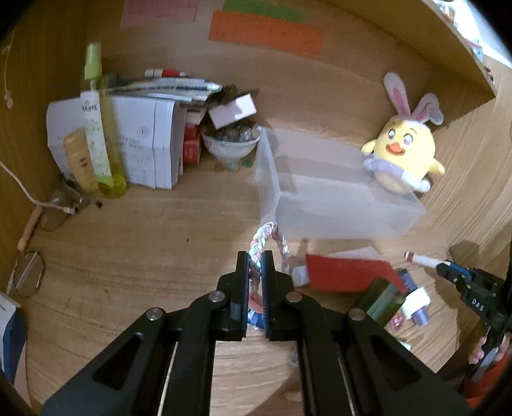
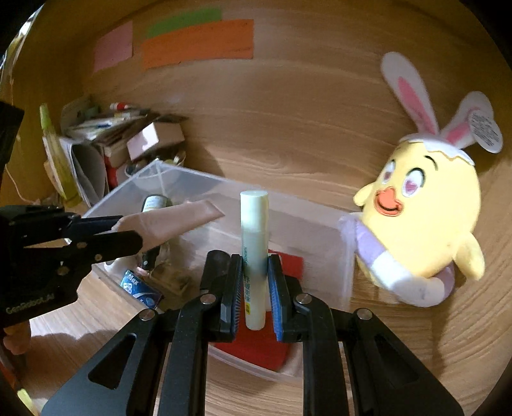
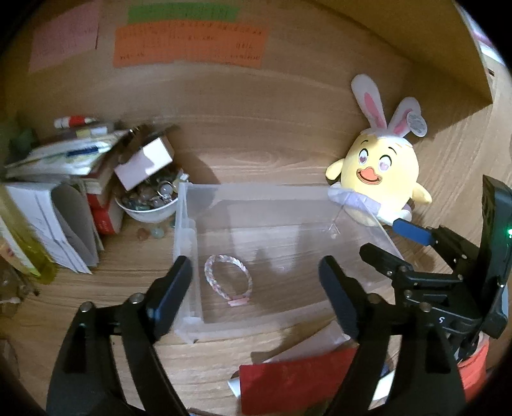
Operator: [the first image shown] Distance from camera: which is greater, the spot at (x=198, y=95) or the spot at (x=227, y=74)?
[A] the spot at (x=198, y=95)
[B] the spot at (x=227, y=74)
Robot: B
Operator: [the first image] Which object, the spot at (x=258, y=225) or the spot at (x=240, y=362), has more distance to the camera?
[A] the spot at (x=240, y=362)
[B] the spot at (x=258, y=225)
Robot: B
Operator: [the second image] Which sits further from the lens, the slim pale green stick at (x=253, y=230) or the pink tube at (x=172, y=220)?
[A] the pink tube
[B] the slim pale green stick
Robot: A
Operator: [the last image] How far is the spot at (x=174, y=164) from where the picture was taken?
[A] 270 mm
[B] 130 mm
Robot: A
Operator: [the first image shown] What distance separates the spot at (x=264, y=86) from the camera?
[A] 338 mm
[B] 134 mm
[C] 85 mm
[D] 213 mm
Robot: A
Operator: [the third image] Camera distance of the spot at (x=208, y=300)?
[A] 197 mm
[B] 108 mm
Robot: A
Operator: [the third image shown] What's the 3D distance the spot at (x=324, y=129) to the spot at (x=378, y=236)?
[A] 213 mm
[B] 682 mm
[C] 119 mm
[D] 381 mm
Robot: A
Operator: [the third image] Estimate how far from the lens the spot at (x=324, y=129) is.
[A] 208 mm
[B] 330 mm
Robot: B
